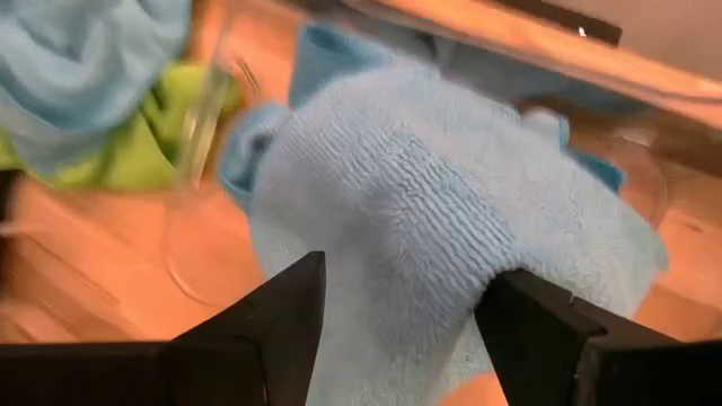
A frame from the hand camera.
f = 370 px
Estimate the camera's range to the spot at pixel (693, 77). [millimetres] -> Roughly 200 mm.
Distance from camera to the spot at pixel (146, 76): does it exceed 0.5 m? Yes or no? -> No.
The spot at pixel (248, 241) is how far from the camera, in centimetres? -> Roughly 30.1 cm.
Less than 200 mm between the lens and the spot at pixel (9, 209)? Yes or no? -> No.
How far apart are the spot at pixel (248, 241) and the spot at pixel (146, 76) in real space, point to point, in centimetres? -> Roughly 15.3 cm.
